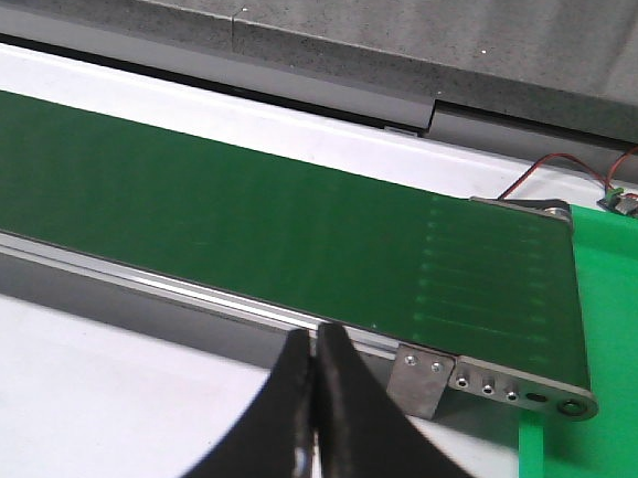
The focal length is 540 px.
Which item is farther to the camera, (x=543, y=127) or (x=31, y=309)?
(x=543, y=127)

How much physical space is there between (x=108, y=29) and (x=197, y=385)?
43.8cm

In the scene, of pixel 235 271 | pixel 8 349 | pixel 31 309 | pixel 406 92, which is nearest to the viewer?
pixel 235 271

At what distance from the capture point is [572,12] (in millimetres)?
673

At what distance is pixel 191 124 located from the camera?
58.5 cm

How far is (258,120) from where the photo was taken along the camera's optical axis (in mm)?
600

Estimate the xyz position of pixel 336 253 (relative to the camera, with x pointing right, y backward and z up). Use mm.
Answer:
(12, -371, -10)

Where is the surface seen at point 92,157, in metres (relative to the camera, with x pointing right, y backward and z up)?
(-0.175, -0.418, 0.063)

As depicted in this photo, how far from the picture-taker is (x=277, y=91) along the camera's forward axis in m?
0.616

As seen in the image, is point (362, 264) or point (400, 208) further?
point (400, 208)

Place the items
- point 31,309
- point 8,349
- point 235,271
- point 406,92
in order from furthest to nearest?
1. point 406,92
2. point 31,309
3. point 8,349
4. point 235,271

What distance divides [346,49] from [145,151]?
0.779ft

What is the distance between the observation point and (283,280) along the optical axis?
350mm

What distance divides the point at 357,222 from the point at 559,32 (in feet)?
1.323

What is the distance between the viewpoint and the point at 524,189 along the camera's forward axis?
554 mm

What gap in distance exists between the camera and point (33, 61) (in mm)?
647

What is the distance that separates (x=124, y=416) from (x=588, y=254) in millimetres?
403

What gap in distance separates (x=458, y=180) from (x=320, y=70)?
0.185 metres

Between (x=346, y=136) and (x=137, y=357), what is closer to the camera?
(x=137, y=357)

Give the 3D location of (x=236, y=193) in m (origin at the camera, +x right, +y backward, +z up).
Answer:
(-0.061, -0.404, 0.034)

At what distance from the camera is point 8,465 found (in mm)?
323

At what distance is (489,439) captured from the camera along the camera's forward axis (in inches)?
14.26

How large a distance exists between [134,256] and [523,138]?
1.383ft
